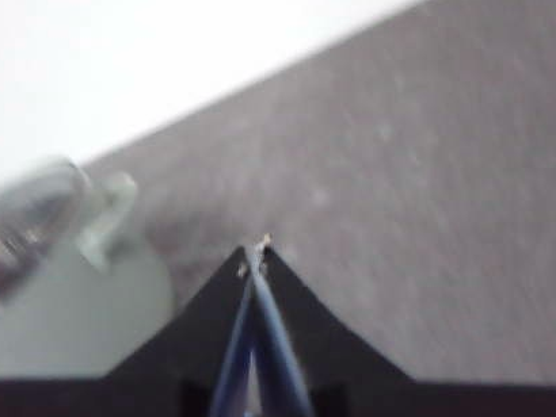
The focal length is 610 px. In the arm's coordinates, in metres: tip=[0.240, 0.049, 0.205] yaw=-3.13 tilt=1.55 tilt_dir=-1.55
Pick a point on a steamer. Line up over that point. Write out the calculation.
Steamer: pixel (41, 324)
Going straight down, the gripper lands: below the image
Offset right in the image ≈ -0.186 m
Offset up in the image ≈ 0.183 m
Image right, in the arm's axes = (cos(yaw), sin(yaw)) = (cos(-3.13), sin(-3.13)) = (-1.000, -0.012)
Image up, in the arm's axes = (-sin(yaw), cos(yaw)) = (0.012, -1.000)
Move = offset right × image right + offset up × image up = -0.186 × (-1.000, -0.012) + 0.183 × (0.012, -1.000) = (0.188, -0.181) m
Target = tip + move = (0.240, 0.049) + (0.188, -0.181) = (0.428, -0.132) m
Distance to move = √(0.188² + (-0.181)²) = 0.261 m
Lined up before moving (within 0.02 m)? 0.261 ≥ 0.02, so no
